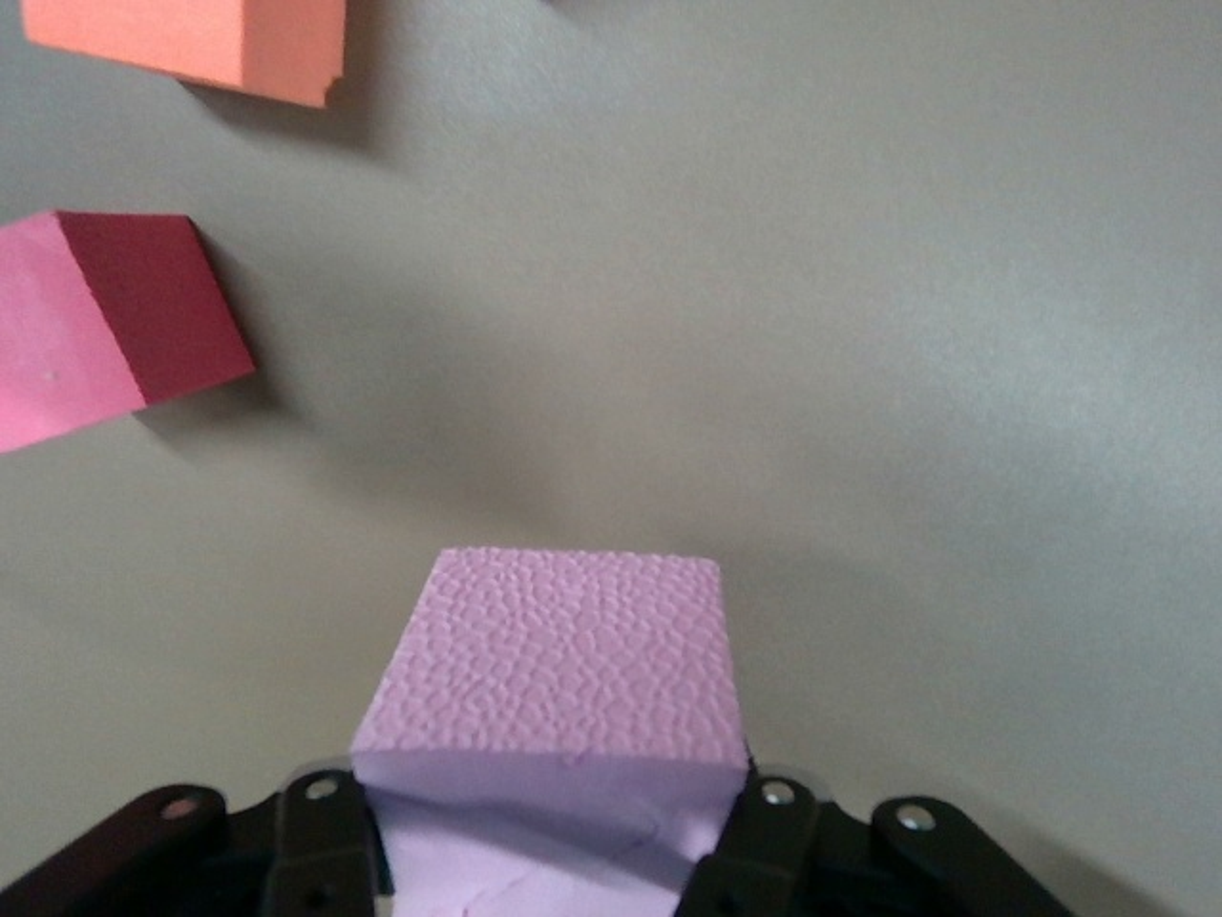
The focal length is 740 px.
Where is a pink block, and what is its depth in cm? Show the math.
Location: (117, 323)
Endpoints: (63, 212), (127, 411)
Span in the image = sqrt((127 - 63)^2 + (411 - 212)^2) = 209 px
Physical span: about 5.8 cm
Depth = focal length * physical span / span in the image = 740 * 5.8 / 209 = 20.5 cm
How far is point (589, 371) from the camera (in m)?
0.268
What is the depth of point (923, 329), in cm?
25.2
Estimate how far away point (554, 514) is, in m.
0.287
